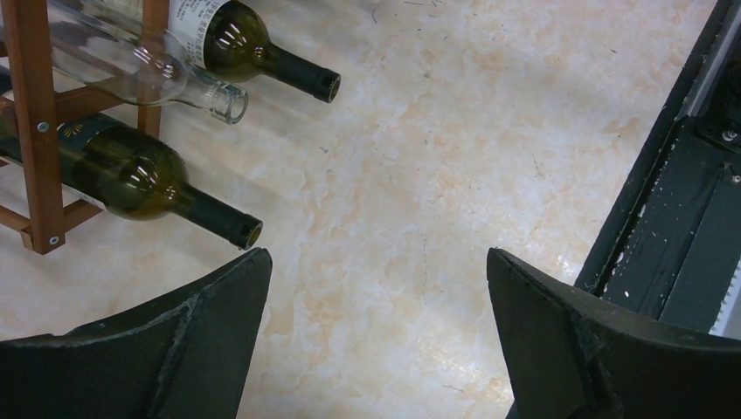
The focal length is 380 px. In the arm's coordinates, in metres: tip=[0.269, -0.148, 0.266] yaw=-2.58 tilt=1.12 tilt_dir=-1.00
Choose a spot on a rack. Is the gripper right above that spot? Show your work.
Rack: pixel (42, 108)
Spot straight below the gripper: (377, 287)
Error right in the picture ≈ -0.225 m
Error up in the picture ≈ 0.108 m
Picture right, in the arm's axes = (cos(yaw), sin(yaw)) = (cos(-2.58), sin(-2.58)) = (-0.846, -0.533)
Picture up, in the arm's axes = (-sin(yaw), cos(yaw)) = (0.533, -0.846)
Move = error right × picture right + error up × picture up = -0.225 × (-0.846, -0.533) + 0.108 × (0.533, -0.846) = (0.248, 0.029) m
Target = tip + move = (0.269, -0.148) + (0.248, 0.029) = (0.517, -0.119) m
Length of the move = √(0.248² + 0.029²) = 0.250 m
Lined up (within 0.02 m)? 0.250 ≥ 0.02, so no
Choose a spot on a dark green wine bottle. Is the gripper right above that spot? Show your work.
Dark green wine bottle: pixel (124, 172)
Spot straight below the gripper: (377, 287)
Error right in the picture ≈ -0.206 m
Error up in the picture ≈ 0.085 m
Picture right, in the arm's axes = (cos(yaw), sin(yaw)) = (cos(-2.58), sin(-2.58)) = (-0.846, -0.533)
Picture up, in the arm's axes = (-sin(yaw), cos(yaw)) = (0.533, -0.846)
Move = error right × picture right + error up × picture up = -0.206 × (-0.846, -0.533) + 0.085 × (0.533, -0.846) = (0.220, 0.038) m
Target = tip + move = (0.269, -0.148) + (0.220, 0.038) = (0.489, -0.110) m
Length of the move = √(0.220² + 0.038²) = 0.223 m
Lined up (within 0.02 m)? 0.223 ≥ 0.02, so no
